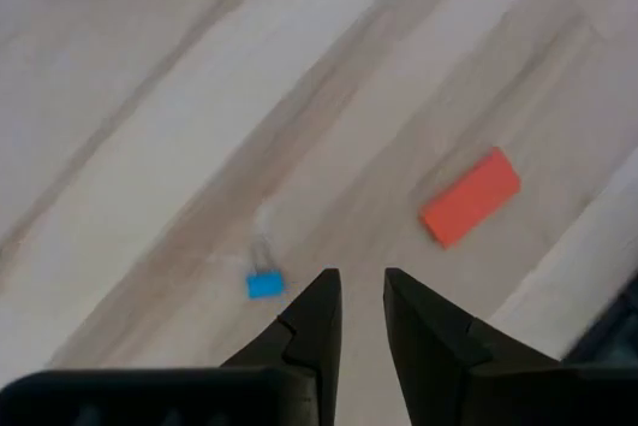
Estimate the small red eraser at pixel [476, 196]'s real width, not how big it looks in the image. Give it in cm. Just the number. 2.0
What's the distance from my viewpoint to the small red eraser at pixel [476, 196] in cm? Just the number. 17.2
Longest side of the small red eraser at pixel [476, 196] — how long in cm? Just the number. 4.8
